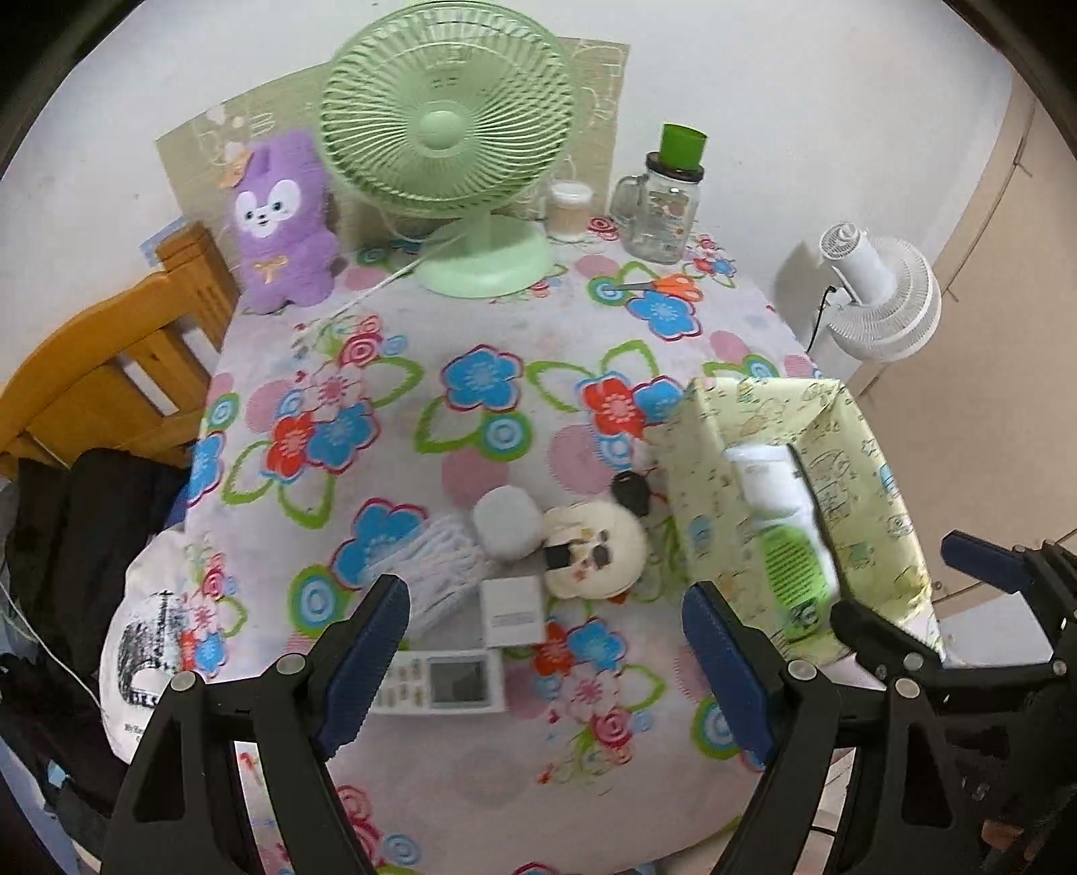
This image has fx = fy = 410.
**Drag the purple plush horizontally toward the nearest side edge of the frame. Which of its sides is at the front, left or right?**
Left

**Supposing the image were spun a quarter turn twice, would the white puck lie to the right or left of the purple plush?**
Left

